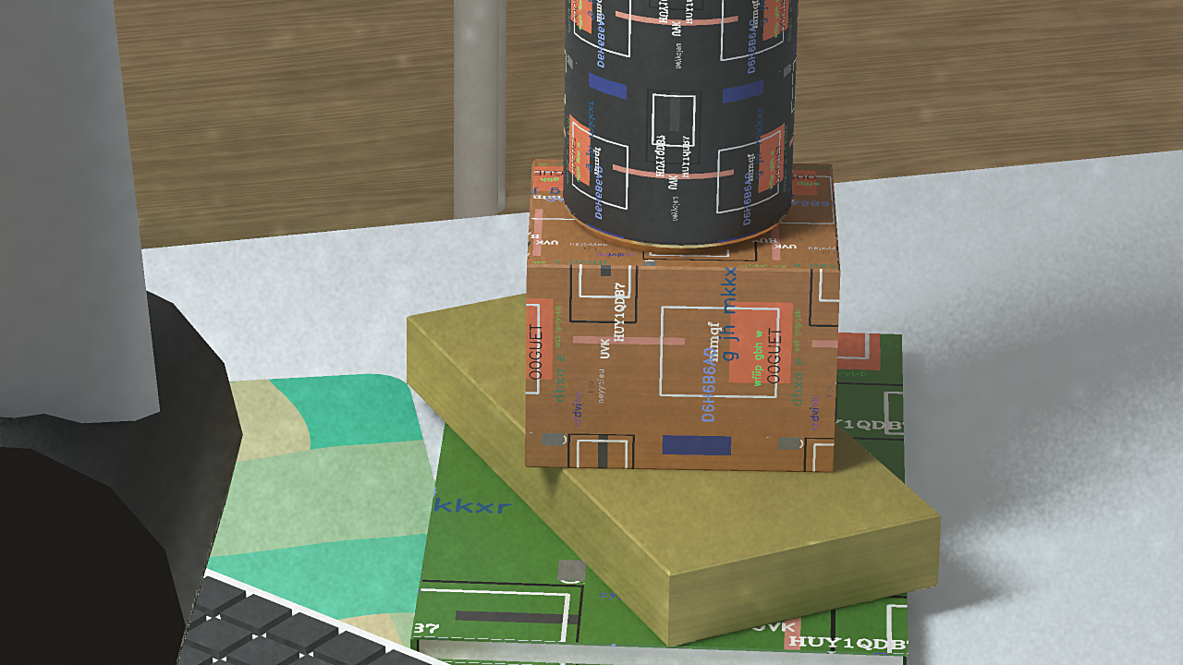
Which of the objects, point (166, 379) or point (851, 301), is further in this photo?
point (851, 301)

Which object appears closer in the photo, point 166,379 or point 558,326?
point 166,379

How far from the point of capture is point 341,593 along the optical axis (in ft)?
5.380

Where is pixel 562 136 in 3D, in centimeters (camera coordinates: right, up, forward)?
(-2.1, 14.5, 373.7)

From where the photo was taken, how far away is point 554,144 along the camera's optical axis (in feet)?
12.215

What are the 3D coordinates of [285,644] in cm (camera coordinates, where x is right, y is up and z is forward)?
(-9.5, -9.7, 158.0)

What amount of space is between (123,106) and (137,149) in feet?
8.086

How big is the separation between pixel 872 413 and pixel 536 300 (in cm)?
17.3

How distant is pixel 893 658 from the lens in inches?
62.70

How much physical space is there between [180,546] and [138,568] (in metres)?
0.017

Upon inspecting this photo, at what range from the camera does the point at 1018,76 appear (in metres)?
3.850

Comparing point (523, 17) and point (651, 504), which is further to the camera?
point (523, 17)

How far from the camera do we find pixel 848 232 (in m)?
1.895

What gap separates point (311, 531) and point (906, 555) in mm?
202

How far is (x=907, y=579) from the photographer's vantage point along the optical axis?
1.621m

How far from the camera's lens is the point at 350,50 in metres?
3.878

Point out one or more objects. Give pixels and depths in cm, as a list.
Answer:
- box [682,343]: 162.0 cm

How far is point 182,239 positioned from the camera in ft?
11.701
